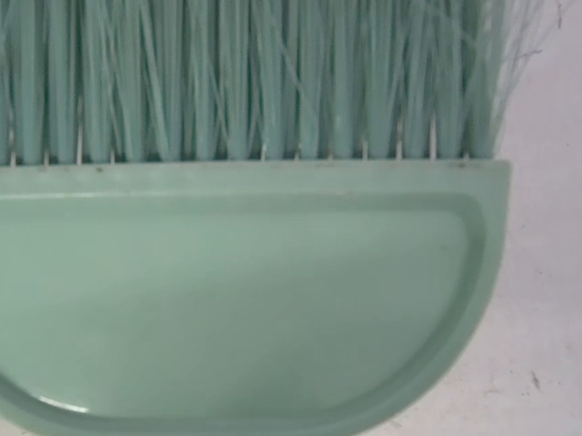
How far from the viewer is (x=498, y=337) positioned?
0.735 feet

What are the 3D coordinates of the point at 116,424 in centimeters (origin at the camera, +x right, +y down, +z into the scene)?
(-3.4, 3.8, 8.2)

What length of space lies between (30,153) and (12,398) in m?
0.046

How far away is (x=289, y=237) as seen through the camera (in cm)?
9.1

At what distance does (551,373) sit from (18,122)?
22.8 centimetres

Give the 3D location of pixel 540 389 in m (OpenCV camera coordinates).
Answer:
(0.103, 0.070, 0.218)

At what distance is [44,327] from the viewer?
0.082 meters

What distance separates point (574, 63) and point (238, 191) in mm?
244

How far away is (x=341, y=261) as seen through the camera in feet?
0.302

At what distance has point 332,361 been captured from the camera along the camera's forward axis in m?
0.090

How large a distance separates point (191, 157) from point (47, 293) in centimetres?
3.8

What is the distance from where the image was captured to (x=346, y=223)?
0.305ft

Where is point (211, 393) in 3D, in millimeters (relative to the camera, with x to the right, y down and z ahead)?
(-16, 32, 86)

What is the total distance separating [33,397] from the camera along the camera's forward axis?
8.1 centimetres

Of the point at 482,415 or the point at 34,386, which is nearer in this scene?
the point at 34,386

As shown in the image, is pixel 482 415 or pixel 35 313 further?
pixel 482 415

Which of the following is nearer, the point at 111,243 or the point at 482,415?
the point at 111,243

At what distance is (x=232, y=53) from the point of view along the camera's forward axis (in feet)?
0.301

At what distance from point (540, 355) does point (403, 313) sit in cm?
15.9

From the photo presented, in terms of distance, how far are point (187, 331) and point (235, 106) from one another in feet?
0.138

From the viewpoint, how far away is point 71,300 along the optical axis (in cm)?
8.3
